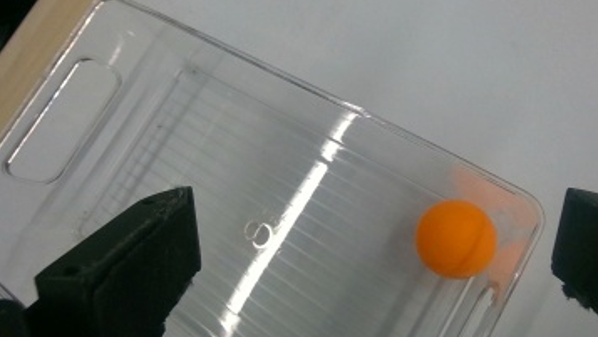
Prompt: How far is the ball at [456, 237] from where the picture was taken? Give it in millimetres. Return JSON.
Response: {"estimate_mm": 176}

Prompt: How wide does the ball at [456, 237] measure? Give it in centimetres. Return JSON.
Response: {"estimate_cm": 4.0}

